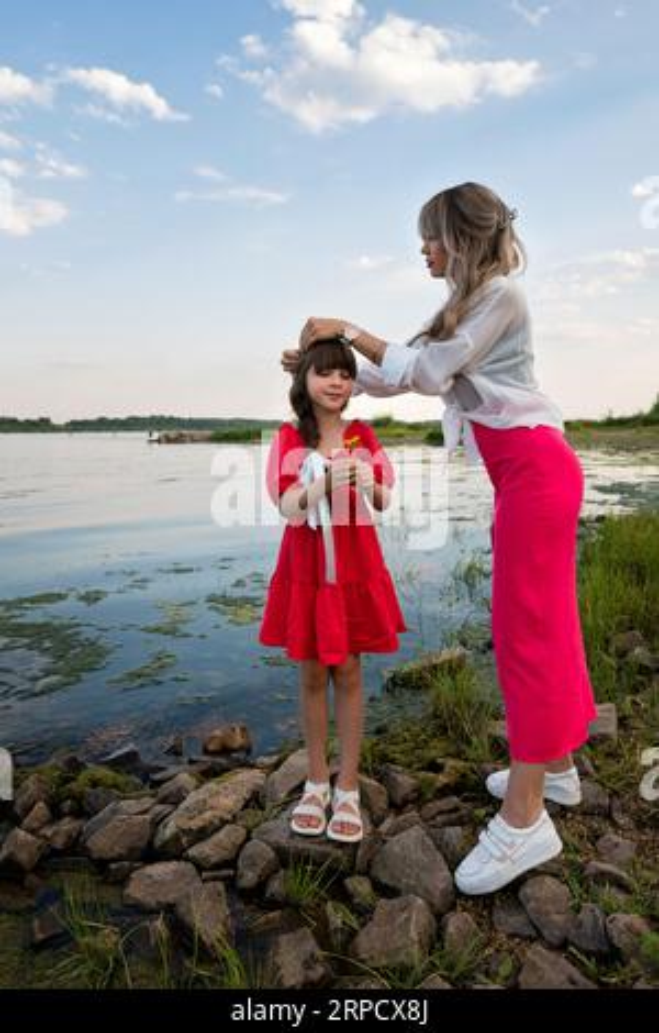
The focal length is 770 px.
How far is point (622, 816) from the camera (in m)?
3.057
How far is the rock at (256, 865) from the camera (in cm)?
277.0
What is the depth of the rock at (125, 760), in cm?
399.4
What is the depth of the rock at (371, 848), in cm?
281.8
